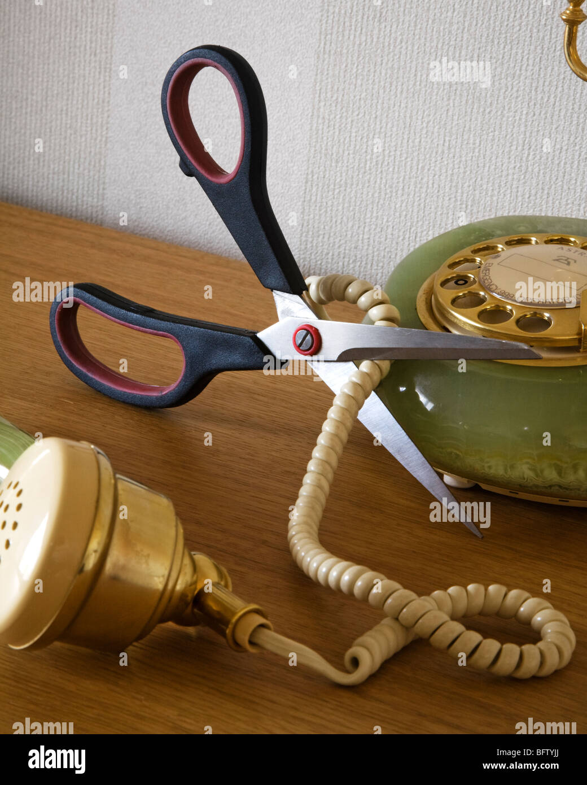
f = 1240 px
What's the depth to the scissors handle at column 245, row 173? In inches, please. Looks like 18.6 in.
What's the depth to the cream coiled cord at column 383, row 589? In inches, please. Looks like 16.0 in.
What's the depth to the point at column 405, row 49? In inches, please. Looks like 24.7 in.
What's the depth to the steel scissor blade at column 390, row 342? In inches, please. Looks like 18.1 in.
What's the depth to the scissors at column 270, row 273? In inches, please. Looks like 19.1 in.
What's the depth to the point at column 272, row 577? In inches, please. Looks like 17.3 in.
